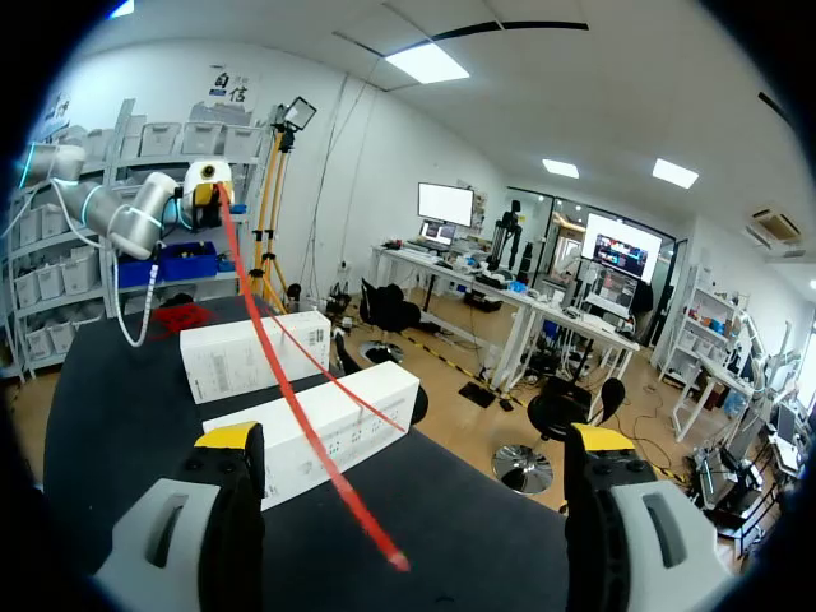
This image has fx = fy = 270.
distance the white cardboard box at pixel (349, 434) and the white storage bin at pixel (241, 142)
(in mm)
Around 2004 millimeters.
